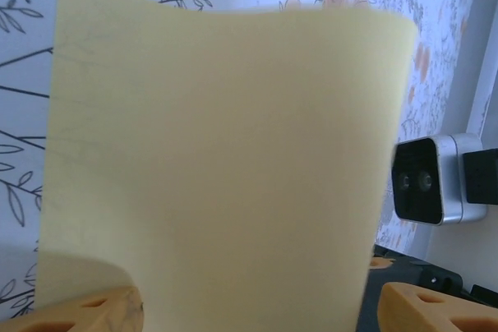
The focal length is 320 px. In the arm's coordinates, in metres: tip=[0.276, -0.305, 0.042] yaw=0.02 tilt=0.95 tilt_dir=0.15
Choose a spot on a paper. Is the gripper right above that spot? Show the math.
Paper: pixel (217, 168)
Spot straight below the gripper: (210, 277)
Gap right in the image ≈ 0.009 m
Gap up in the image ≈ 0.034 m
Image right, in the arm's axes = (cos(yaw), sin(yaw)) = (cos(0.02), sin(0.02)) = (1.000, 0.020)
Image up, in the arm's axes = (-sin(yaw), cos(yaw)) = (-0.020, 1.000)
Move = gap right × image right + gap up × image up = 0.009 × (1.000, 0.020) + 0.034 × (-0.020, 1.000) = (0.008, 0.034) m
Target = tip + move = (0.276, -0.305) + (0.008, 0.034) = (0.284, -0.271) m
Length of the move = √(0.008² + 0.034²) = 0.035 m
Lined up (within 0.02 m)? 0.035 ≥ 0.02, so no
